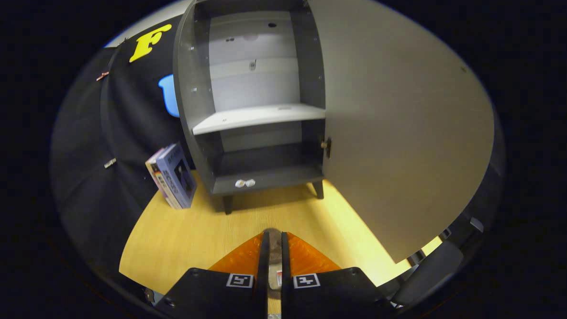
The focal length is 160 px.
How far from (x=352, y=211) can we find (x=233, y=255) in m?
0.470

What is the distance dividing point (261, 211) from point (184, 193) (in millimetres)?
305

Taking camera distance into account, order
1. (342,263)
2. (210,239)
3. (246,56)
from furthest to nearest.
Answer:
(246,56), (210,239), (342,263)

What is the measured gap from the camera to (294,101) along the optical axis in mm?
603

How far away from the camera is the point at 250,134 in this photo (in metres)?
0.683

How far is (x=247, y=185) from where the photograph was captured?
435 mm

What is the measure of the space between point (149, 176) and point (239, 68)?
2.531ft

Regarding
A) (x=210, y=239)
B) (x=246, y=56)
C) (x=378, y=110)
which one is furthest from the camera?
(x=246, y=56)

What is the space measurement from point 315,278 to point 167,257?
1.633 ft

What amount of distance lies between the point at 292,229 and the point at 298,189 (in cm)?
21.1

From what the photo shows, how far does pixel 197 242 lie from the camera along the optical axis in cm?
35.3

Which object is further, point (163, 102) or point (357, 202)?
point (163, 102)

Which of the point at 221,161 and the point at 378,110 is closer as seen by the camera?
the point at 378,110

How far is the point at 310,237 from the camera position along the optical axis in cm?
37.9

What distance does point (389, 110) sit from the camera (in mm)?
174

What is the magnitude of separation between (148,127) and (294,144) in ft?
2.441

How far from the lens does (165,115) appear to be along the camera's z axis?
0.566 meters

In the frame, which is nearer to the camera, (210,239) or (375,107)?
(375,107)

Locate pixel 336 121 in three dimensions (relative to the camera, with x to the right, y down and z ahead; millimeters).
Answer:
(119, -100, 332)

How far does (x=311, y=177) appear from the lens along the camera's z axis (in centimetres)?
45.9

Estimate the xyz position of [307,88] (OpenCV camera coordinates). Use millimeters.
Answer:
(82, -271, 470)

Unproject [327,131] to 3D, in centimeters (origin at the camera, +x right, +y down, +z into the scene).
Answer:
(11.2, -8.3, 38.3)

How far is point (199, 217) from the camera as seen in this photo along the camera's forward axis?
1.498 ft
